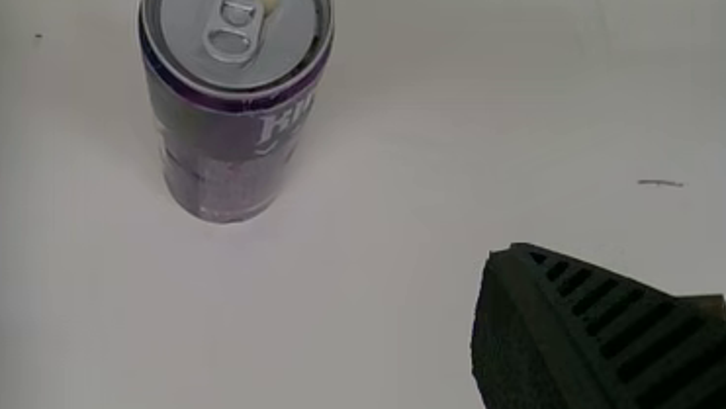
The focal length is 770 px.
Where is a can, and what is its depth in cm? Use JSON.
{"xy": [237, 26], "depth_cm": 22.0}
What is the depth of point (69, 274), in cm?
34.5
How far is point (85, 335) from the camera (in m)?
0.338
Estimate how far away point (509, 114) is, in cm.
37.6
